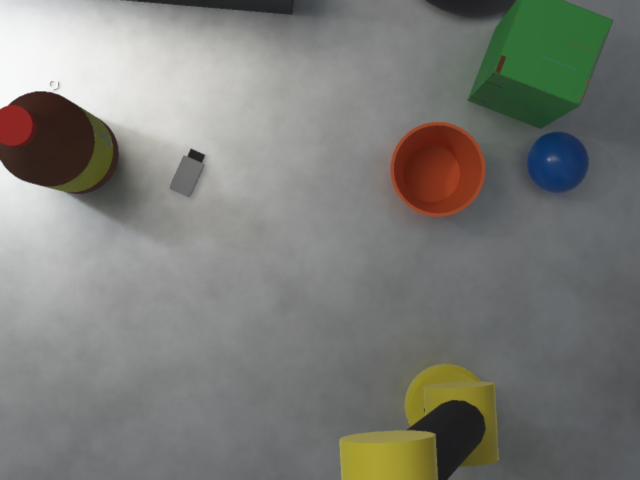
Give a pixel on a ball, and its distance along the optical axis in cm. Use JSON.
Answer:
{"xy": [557, 162], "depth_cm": 134.5}

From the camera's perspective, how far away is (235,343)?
140.0cm

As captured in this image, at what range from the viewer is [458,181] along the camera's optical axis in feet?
4.58

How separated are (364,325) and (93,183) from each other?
0.28 meters

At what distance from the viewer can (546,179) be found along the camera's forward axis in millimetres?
1354

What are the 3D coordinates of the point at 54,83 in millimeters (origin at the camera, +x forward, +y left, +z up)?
(1402, 248, 146)

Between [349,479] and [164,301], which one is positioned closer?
[349,479]

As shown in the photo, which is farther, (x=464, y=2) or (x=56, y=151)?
(x=464, y=2)

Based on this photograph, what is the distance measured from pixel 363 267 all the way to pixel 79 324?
10.63 inches

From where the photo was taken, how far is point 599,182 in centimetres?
140.1

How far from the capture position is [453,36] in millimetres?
1403

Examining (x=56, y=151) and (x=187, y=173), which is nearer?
(x=56, y=151)

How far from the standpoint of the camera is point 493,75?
1202 millimetres

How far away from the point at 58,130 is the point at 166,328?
0.940 feet

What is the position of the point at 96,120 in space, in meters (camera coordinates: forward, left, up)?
(1.311, 0.195, 0.104)

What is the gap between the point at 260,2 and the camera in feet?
4.42

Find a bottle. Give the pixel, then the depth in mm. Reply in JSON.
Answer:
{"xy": [56, 143], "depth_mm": 1176}

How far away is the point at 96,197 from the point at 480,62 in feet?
1.25

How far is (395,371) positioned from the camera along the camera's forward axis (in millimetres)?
1399
